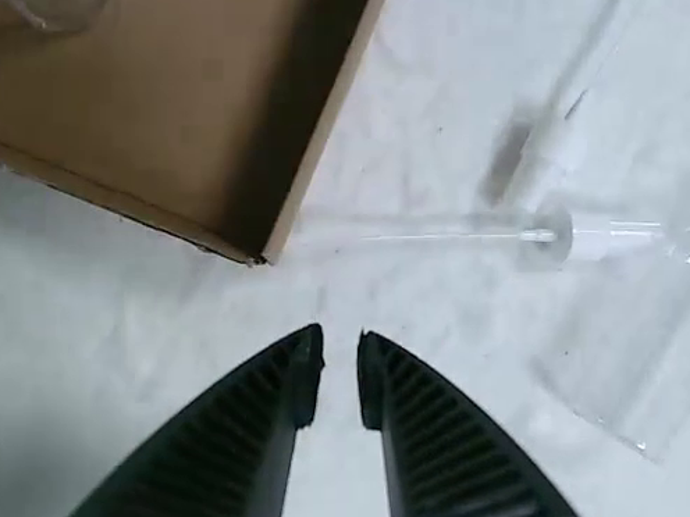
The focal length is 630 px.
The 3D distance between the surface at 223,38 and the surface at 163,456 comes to 209mm.
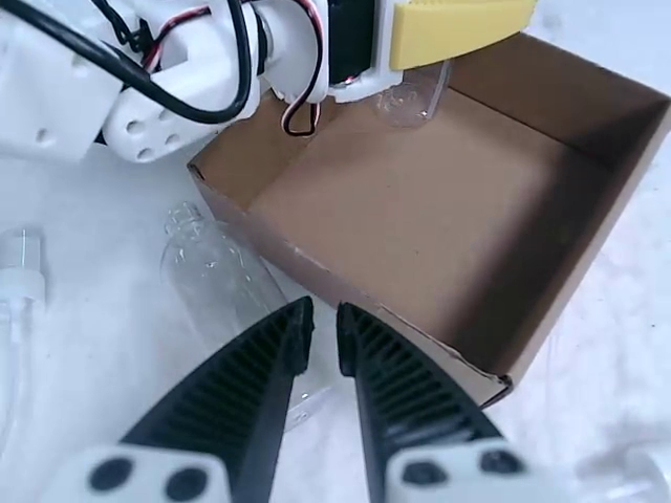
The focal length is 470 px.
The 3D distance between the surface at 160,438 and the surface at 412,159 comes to 226mm.
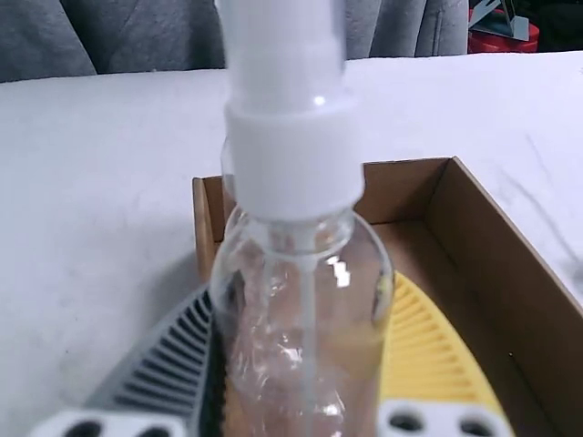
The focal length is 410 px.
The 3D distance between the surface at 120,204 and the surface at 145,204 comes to 18mm.
